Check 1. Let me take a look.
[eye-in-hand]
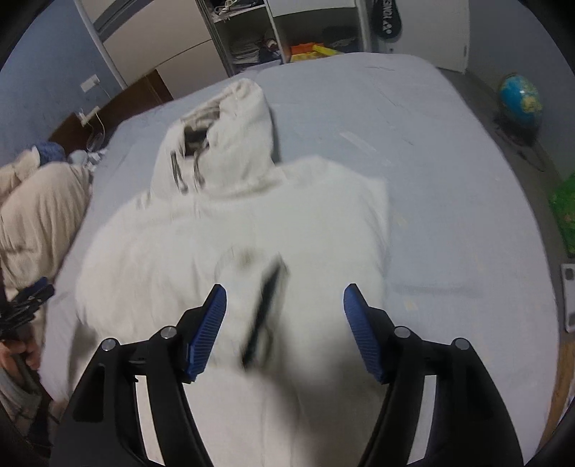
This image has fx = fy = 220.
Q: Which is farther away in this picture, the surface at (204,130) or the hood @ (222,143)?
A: the surface at (204,130)
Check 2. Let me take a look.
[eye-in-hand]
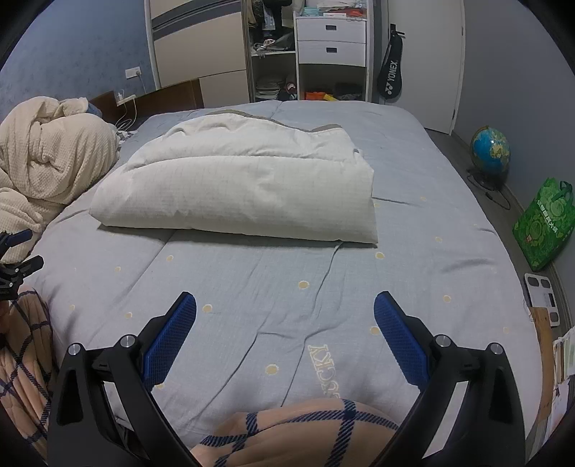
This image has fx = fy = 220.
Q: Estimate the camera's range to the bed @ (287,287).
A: 10.4 inches
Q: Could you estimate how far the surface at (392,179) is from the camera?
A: 16.2 inches
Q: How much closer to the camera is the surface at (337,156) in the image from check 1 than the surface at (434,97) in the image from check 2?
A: 40.4 inches
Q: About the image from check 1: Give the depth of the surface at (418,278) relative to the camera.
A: 8.0 inches
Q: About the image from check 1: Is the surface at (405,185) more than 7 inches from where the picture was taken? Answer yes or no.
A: yes
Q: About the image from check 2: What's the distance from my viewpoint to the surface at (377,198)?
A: 14.7 inches
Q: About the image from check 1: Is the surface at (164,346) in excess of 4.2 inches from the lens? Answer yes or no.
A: no
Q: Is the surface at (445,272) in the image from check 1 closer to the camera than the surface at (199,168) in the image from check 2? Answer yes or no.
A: yes
